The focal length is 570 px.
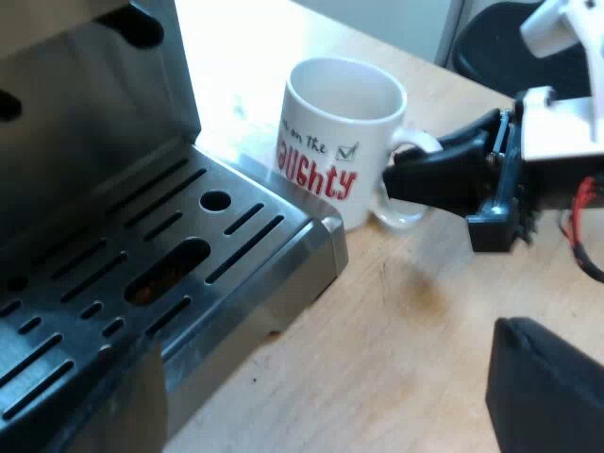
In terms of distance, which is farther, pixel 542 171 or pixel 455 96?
pixel 455 96

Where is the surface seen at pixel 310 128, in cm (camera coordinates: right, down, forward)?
(0.0, -7.1, 36.3)

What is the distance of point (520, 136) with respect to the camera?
321mm

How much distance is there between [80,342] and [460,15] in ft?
3.928

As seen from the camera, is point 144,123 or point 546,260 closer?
point 144,123

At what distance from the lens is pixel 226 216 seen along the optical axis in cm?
33.8

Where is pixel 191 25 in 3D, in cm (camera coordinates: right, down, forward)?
(-12.1, -22.1, 59.0)

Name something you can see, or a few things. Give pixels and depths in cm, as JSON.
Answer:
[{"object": "table", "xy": [425, 330], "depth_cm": 36.8}, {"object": "mug", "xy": [326, 142], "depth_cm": 36.2}]

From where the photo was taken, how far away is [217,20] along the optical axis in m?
0.601

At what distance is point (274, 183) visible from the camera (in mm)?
364

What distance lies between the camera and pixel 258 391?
12.92 inches

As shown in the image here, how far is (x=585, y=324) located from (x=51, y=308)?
12.91 inches

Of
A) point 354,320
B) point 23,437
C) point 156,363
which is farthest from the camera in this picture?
point 354,320

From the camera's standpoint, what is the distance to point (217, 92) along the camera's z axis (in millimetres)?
517

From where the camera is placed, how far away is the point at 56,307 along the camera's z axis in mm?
287

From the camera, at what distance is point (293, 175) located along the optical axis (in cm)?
39.5

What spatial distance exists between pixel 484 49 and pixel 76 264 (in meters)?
0.865

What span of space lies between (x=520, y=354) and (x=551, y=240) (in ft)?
1.186
